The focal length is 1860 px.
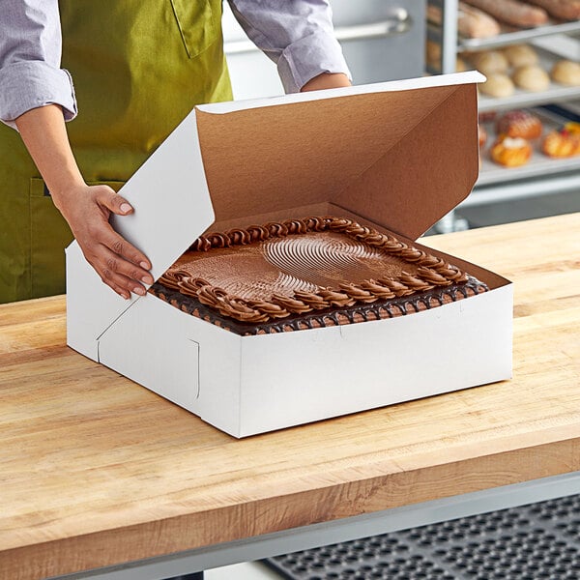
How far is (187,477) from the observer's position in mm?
1730

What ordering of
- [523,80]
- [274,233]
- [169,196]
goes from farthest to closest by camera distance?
[523,80]
[274,233]
[169,196]

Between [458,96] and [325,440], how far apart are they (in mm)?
506

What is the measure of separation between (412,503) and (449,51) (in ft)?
12.7

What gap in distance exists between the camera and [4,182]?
2.95m

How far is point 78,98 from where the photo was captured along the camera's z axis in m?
2.84

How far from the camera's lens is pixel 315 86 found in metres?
2.64

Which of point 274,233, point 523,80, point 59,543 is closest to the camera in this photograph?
point 59,543

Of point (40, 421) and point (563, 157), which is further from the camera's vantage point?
point (563, 157)

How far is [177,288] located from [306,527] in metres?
0.35

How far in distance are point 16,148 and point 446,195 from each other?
36.4 inches

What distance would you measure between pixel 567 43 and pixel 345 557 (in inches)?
126

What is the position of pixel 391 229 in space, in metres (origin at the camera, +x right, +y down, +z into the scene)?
(0.13, -0.08, 2.37)

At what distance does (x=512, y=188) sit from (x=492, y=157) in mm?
121

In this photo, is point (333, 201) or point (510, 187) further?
point (510, 187)

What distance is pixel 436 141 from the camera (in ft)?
7.26

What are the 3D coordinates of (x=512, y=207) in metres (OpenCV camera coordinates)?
(0.77, -0.29, 6.46)

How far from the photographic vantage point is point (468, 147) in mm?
2161

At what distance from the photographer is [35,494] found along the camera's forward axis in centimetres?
168

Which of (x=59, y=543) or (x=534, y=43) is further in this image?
(x=534, y=43)

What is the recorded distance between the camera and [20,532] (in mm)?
1577

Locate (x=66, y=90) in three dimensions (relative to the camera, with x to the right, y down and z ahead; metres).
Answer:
(-0.26, -0.24, 2.20)

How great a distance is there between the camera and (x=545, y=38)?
6.07 meters
